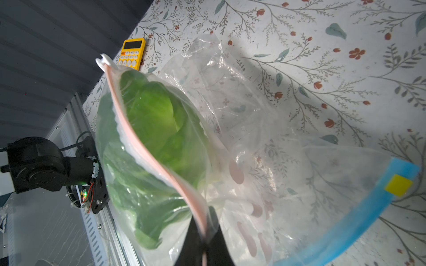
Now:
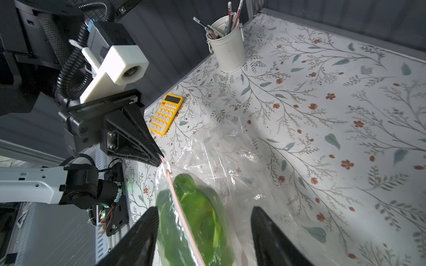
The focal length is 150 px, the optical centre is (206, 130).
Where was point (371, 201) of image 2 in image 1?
[389, 86]
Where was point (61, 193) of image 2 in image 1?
[7, 174]
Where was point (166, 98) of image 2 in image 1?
[125, 46]
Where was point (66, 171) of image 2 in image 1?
[5, 152]
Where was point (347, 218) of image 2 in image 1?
[361, 115]
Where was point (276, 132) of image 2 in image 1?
[265, 44]
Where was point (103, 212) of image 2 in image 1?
[84, 192]
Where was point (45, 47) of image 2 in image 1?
out of view
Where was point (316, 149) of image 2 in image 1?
[316, 49]
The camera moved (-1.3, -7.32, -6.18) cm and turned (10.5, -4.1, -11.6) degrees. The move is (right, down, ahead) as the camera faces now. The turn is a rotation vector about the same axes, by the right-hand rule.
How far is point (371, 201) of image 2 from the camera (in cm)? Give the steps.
In image 1: (389, 86)
Lens distortion: small, but non-square pixels can throw off triangulation
Depth ≈ 23.4 cm
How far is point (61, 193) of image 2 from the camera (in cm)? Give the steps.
In image 1: (7, 174)
Lens distortion: small, but non-square pixels can throw off triangulation
Depth ≈ 32.0 cm
